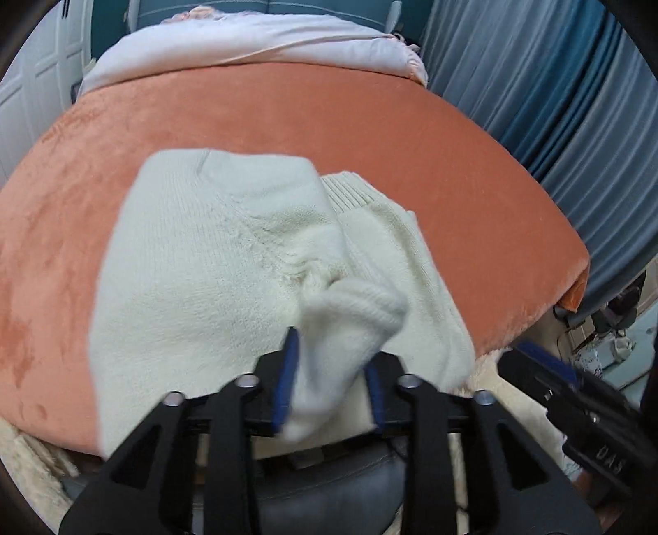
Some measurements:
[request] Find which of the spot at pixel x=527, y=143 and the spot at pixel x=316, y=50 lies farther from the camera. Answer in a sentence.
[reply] Of the spot at pixel x=527, y=143 and the spot at pixel x=316, y=50, the one with the larger depth is the spot at pixel x=527, y=143.
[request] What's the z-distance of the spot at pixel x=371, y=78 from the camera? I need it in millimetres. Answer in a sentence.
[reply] The range from the camera to the spot at pixel x=371, y=78 is 886 millimeters.
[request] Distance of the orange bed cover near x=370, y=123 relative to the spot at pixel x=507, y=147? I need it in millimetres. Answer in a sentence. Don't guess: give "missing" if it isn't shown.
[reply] Between the spot at pixel x=507, y=147 and the orange bed cover near x=370, y=123, the distance is 1243 millimeters.
